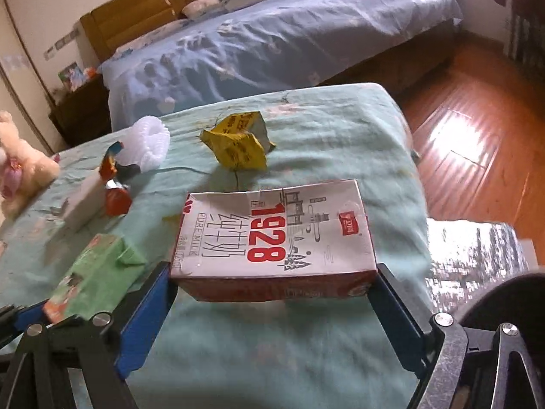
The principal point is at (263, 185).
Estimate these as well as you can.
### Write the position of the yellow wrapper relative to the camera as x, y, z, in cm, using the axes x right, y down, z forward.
(-2.5, -4.1, 21.4)

